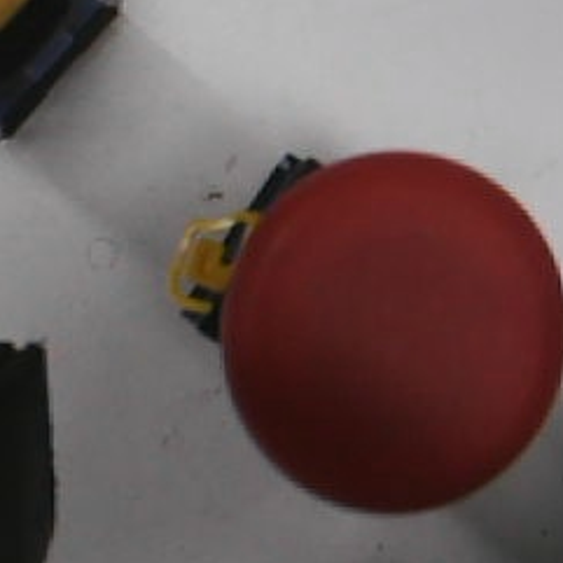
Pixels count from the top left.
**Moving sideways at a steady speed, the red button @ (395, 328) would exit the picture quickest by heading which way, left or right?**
Right.

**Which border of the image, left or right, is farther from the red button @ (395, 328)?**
Left.

